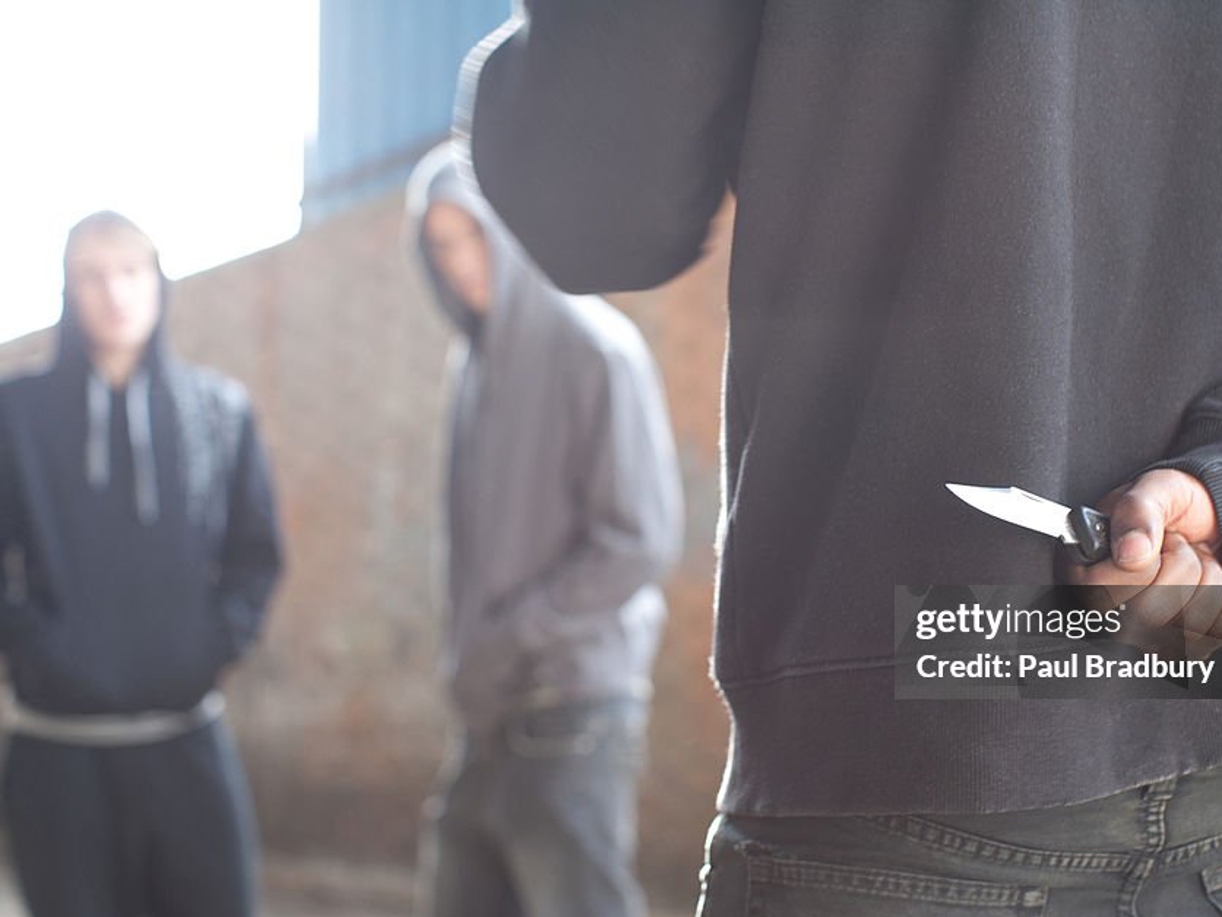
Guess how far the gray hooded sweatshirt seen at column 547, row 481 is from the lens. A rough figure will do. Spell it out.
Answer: three hundred thirty-one centimetres
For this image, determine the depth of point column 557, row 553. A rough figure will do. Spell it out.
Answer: three hundred thirty centimetres
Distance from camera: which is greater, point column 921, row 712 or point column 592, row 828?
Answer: point column 592, row 828
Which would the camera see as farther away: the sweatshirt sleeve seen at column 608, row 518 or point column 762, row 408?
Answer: the sweatshirt sleeve seen at column 608, row 518
